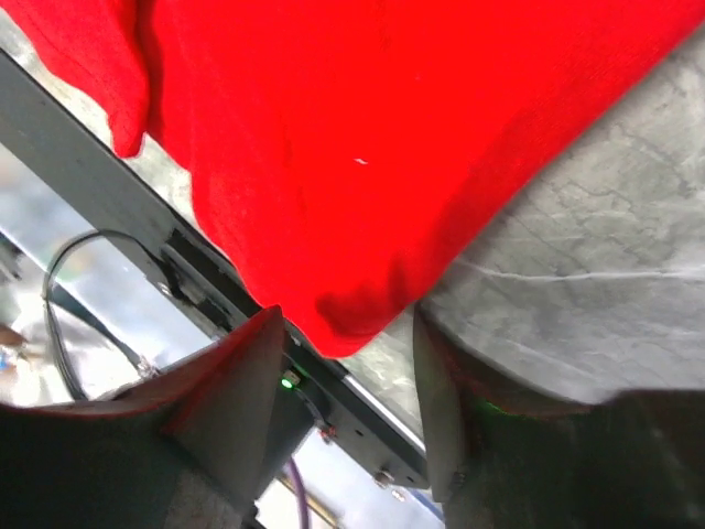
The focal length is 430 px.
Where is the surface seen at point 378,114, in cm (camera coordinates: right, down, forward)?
(0.4, -3.3, 9.7)

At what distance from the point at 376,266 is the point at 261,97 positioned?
56 millimetres

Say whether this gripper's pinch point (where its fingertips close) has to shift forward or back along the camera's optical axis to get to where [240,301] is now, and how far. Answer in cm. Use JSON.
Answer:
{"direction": "forward", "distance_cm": 8.1}

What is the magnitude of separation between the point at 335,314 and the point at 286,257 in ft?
0.089

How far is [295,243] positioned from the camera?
0.470 ft

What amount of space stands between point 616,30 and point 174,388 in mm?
94

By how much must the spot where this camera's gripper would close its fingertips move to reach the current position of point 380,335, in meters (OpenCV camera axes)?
(0.013, 0.012, 0.029)

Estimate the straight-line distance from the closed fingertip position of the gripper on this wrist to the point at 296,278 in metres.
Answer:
0.022

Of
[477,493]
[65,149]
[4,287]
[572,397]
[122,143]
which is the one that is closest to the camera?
[477,493]

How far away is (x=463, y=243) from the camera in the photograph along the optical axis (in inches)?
4.25

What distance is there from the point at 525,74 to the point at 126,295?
436 millimetres

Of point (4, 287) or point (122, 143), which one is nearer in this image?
point (122, 143)

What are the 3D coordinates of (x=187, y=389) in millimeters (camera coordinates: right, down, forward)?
(-31, 23, 78)

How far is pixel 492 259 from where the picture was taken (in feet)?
0.374

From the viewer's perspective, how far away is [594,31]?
65 millimetres

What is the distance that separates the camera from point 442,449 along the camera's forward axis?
0.086 m

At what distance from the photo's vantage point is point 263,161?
4.96 inches

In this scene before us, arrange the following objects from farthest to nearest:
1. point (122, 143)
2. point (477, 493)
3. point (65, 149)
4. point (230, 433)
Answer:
point (65, 149) > point (122, 143) > point (230, 433) > point (477, 493)

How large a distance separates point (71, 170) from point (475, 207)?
0.260 metres

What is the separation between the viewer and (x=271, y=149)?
0.121 m

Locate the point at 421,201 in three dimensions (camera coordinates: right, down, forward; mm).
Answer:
(14, -15, 105)

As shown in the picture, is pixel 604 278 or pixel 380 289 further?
pixel 380 289

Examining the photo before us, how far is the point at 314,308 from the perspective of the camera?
16.0 cm

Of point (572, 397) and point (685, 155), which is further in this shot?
point (572, 397)

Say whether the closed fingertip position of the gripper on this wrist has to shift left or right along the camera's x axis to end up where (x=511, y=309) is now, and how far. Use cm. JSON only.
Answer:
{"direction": "right", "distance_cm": 4.8}

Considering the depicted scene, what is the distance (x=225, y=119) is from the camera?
0.408 ft
